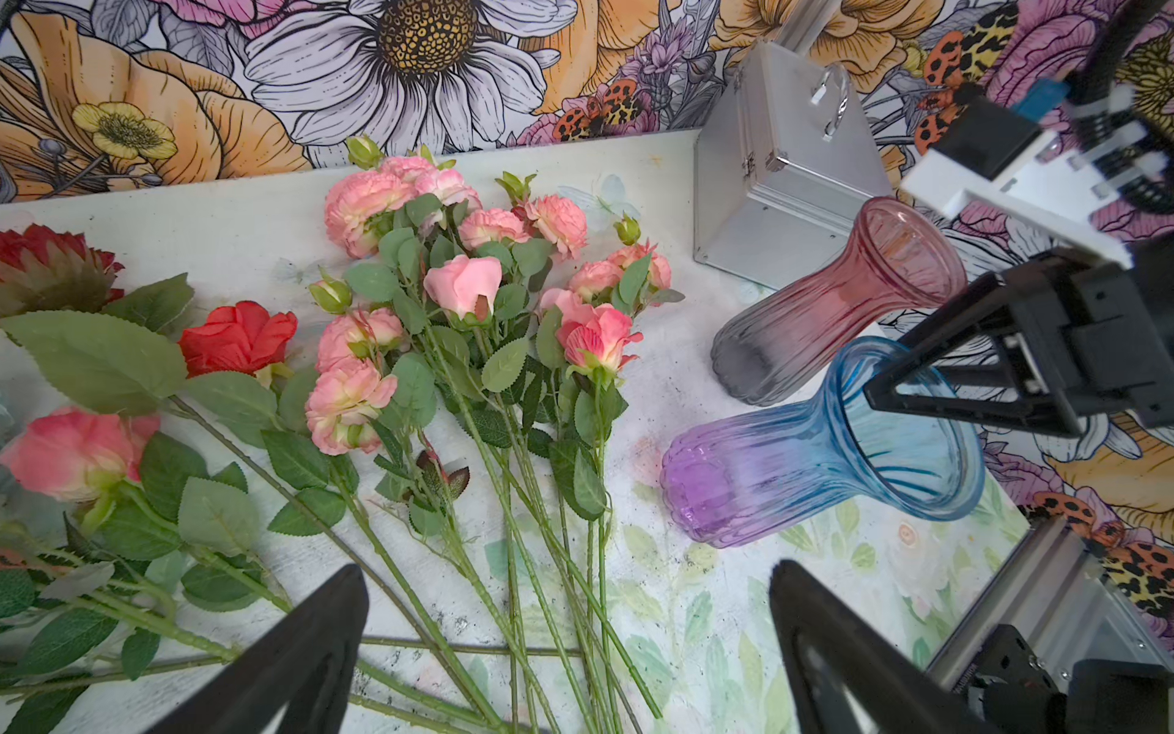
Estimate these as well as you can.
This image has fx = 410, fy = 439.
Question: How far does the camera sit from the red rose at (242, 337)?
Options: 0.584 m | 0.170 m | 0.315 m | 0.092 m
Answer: 0.315 m

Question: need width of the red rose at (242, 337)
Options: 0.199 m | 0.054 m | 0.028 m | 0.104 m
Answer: 0.054 m

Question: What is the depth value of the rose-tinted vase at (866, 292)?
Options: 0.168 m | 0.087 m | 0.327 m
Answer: 0.327 m

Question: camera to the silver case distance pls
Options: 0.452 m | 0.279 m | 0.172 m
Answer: 0.452 m

